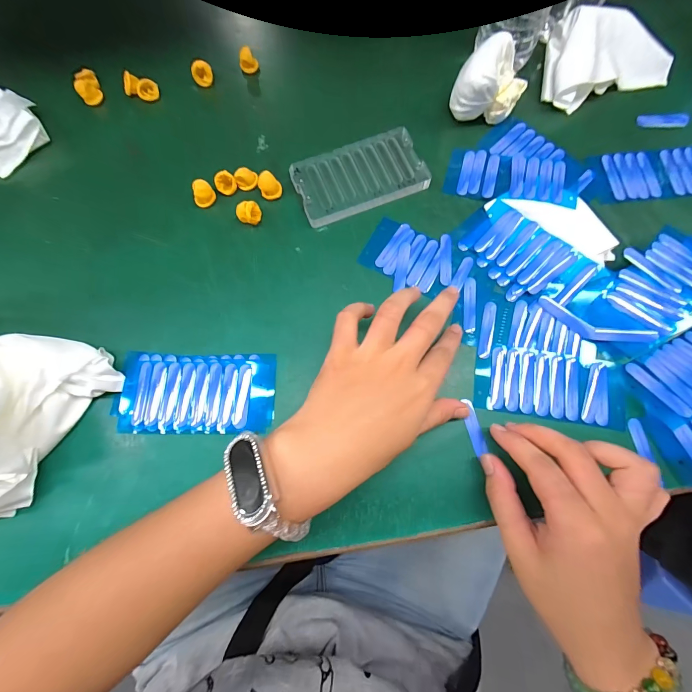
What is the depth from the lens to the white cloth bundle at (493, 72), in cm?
31.4
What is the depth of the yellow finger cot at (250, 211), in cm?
30.9
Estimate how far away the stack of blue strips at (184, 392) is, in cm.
27.1
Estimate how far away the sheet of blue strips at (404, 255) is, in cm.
30.1
